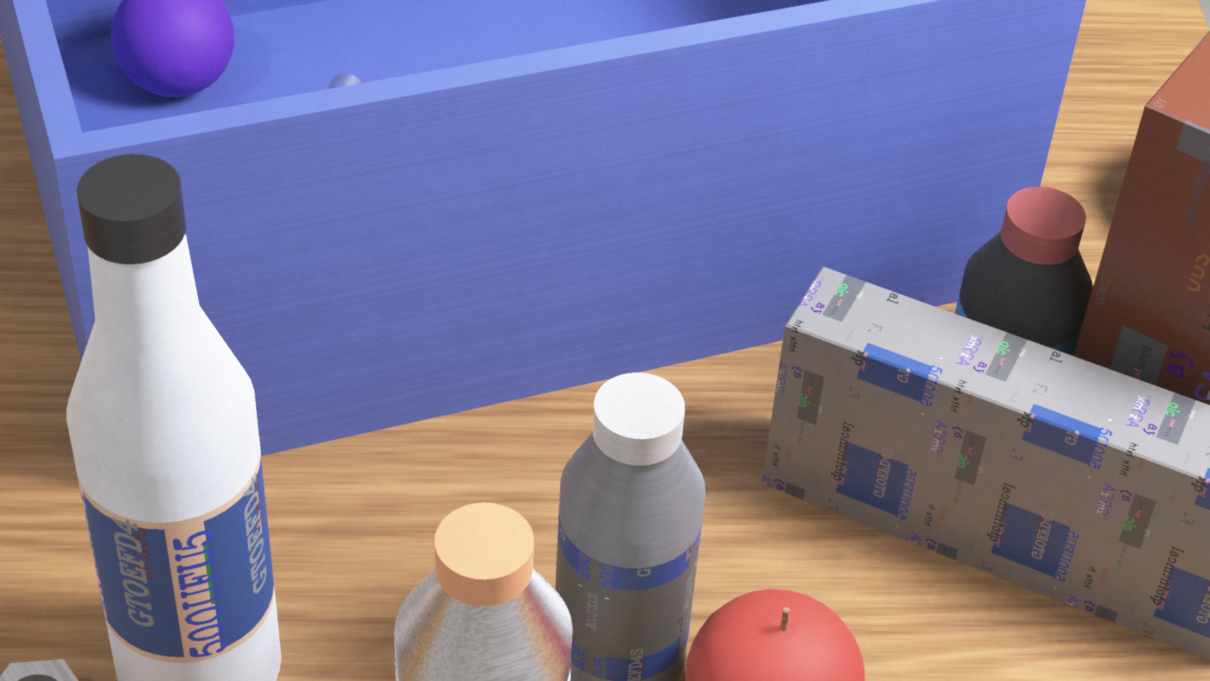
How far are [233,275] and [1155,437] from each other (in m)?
0.340

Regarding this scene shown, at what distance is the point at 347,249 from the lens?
2.619 feet

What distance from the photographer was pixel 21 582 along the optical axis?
81.0cm

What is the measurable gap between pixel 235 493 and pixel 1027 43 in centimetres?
36.5

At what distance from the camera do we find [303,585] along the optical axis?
2.673ft

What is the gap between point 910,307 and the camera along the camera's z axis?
80.7cm

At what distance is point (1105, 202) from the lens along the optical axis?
995 millimetres

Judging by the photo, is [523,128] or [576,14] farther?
[576,14]

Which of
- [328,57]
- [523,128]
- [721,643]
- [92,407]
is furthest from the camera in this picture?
[328,57]

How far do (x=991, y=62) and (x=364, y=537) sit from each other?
31.0cm

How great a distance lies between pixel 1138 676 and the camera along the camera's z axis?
2.632 feet

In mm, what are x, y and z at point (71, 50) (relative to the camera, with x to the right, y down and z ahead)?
(-259, -141, 1036)

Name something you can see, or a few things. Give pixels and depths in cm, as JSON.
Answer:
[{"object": "bottle", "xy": [167, 448], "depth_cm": 66.6}]

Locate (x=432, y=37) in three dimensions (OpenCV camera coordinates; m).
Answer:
(-0.085, -0.150, 1.057)

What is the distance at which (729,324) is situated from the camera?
0.901 m

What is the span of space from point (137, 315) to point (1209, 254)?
1.223ft

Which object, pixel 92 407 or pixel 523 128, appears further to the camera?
pixel 523 128

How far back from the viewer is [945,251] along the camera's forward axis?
3.005 feet
